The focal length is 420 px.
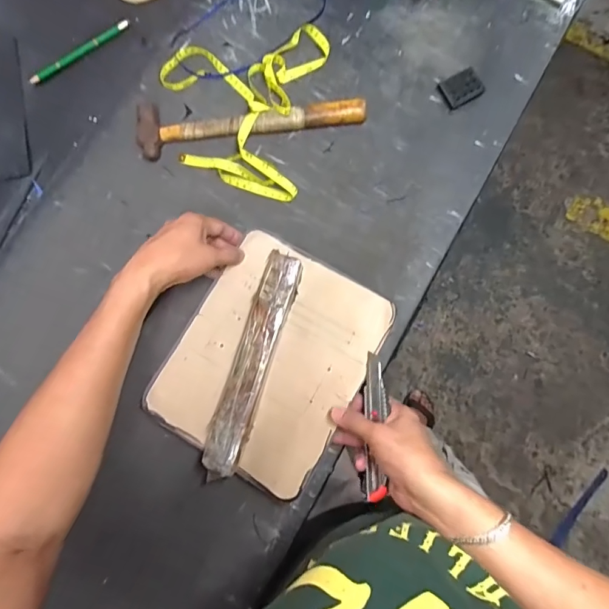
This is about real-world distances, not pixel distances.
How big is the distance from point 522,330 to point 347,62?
1.19m

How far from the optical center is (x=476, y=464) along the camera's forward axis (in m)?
1.37

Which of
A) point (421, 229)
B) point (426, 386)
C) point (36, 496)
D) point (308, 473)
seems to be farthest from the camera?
point (426, 386)

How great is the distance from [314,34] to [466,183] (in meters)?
0.30

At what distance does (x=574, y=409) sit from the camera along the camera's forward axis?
1402 millimetres

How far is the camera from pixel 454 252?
1445 millimetres

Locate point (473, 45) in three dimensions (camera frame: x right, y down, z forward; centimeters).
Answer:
(24.9, -38.2, 59.7)

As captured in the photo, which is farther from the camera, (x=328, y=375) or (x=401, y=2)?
(x=401, y=2)

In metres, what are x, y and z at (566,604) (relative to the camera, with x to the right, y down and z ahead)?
(0.197, 0.224, 0.314)

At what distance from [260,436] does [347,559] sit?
19.3 cm

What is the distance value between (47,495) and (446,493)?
1.088 ft

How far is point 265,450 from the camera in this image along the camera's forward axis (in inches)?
19.49

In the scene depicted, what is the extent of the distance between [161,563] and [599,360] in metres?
1.52

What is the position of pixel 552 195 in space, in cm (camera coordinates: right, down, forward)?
(91.9, -40.5, 151.0)

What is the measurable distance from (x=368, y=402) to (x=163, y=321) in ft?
0.91

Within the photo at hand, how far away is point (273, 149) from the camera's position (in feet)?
1.86

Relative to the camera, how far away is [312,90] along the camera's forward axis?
1.915 feet

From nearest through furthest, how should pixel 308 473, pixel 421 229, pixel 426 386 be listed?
pixel 308 473 → pixel 421 229 → pixel 426 386

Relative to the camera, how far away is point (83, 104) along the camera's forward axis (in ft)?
1.93

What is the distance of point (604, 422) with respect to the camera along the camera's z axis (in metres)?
1.40

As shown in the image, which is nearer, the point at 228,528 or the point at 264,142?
the point at 228,528

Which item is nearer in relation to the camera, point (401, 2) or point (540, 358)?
point (401, 2)

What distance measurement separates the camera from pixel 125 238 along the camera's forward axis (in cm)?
54.5
